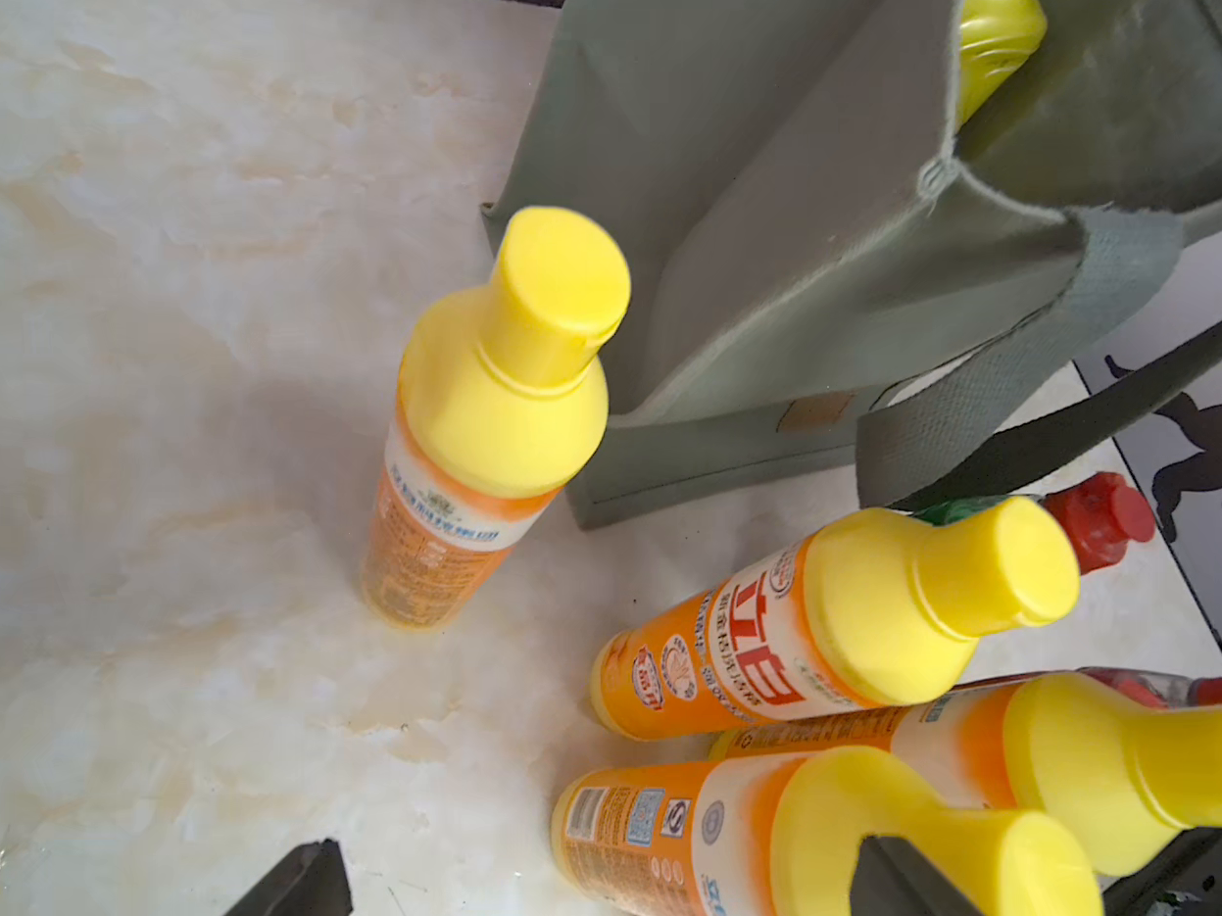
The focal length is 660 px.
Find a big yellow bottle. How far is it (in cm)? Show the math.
Position in the image: (499, 425)
Edges: (397, 401), (599, 439)
Span in pixels = √((599 − 397)² + (439 − 401)²) = 206 px
Physical span ≈ 5.1 cm
Depth = focal length × physical span ÷ span in pixels = 660 × 5.1 ÷ 206 = 16.3 cm
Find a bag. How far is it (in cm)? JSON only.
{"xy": [1132, 123], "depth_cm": 29.8}
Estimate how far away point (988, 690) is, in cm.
22.5
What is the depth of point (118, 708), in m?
0.273
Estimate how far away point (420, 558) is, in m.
0.220
